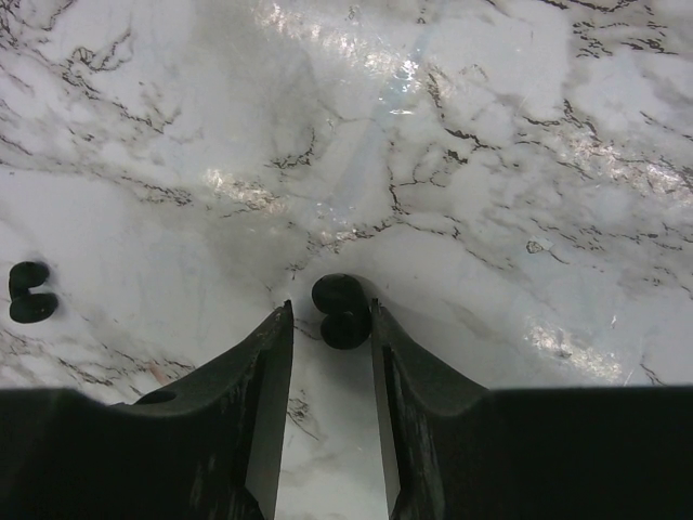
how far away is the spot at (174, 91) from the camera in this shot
15.1 centimeters
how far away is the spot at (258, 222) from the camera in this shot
15.5 centimeters
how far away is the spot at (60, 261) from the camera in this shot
18.5 centimeters
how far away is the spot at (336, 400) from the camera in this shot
16.6 centimeters
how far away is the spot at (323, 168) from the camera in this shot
14.4 centimeters
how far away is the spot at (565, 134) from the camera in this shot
12.3 centimeters
